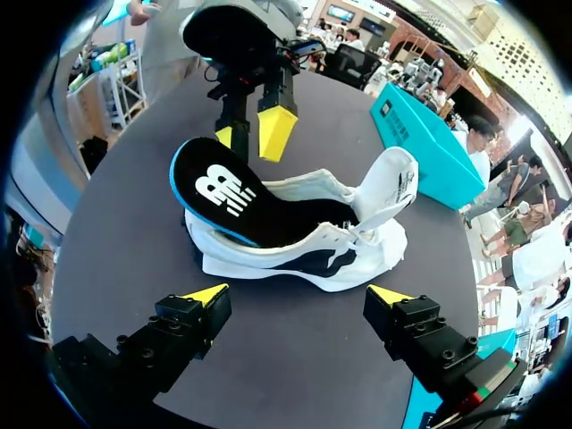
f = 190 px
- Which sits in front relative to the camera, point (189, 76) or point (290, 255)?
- Point (290, 255).
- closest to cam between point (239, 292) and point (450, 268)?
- Point (239, 292).
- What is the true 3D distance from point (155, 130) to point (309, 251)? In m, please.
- Around 0.388m.
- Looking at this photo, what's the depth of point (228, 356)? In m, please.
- Around 0.162m.
